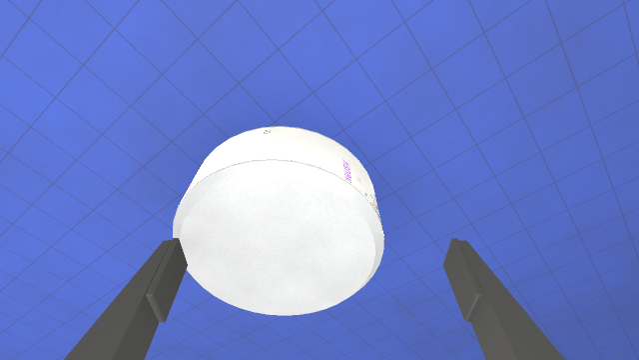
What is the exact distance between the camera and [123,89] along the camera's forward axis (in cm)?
13.0

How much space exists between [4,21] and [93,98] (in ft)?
0.114

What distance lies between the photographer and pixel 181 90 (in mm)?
131

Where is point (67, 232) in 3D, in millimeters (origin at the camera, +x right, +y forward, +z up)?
(-131, 173, -27)

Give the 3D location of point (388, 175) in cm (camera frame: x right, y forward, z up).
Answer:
(3.2, 15.3, 0.2)

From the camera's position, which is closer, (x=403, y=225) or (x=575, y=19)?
(x=575, y=19)

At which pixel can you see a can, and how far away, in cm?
[281,222], 12.2 cm

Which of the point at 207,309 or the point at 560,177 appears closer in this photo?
the point at 560,177

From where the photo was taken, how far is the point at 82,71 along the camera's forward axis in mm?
127

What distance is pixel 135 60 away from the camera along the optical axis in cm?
12.4

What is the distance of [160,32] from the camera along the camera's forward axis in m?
0.119

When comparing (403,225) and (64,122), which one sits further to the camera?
(403,225)

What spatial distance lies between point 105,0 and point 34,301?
19.4cm

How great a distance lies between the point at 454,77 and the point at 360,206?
61 millimetres

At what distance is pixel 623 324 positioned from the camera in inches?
8.54

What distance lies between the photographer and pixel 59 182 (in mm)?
155

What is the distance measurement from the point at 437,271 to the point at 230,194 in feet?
0.430

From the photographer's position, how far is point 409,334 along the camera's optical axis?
22.4cm
